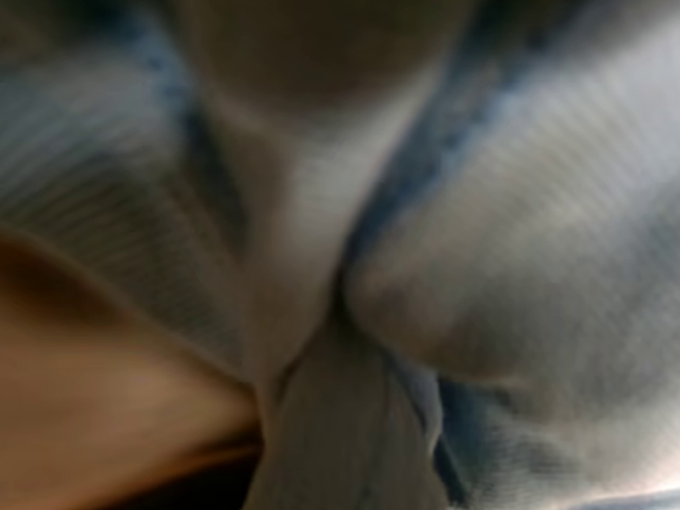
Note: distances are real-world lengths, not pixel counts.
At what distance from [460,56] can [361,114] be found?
0.014 metres

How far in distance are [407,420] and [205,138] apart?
5.1 cm

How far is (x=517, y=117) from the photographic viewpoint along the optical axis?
70 mm

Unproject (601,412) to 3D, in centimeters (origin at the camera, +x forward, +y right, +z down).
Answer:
(9.7, 5.1, 3.1)

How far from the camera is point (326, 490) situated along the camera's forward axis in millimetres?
64

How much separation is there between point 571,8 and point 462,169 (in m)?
0.024

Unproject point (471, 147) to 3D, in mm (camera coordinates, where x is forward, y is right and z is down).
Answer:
(72, 19, -15)

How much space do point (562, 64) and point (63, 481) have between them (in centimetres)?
11.0

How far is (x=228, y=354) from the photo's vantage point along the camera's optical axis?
88mm

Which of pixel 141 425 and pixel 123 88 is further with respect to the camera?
pixel 141 425

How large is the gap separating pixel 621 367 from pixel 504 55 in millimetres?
61

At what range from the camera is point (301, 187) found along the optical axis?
72 mm

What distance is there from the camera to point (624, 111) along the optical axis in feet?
0.238

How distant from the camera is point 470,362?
8.9 centimetres

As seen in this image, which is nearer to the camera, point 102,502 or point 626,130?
point 626,130

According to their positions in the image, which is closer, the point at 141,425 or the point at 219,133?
the point at 219,133

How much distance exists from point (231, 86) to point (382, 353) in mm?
48

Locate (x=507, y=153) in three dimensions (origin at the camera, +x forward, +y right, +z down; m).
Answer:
(0.073, 0.024, -0.015)

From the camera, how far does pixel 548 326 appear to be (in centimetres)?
8.7

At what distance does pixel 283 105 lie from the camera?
0.066 m

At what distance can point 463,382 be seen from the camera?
9.2 centimetres
